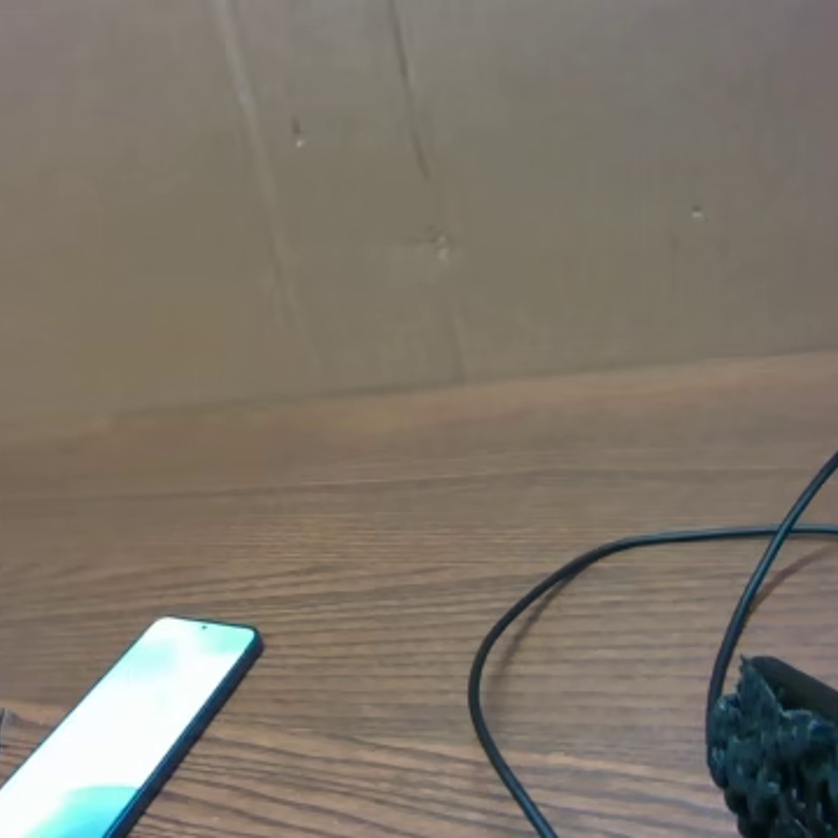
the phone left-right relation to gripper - Left.
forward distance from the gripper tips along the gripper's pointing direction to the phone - 0.164 m.
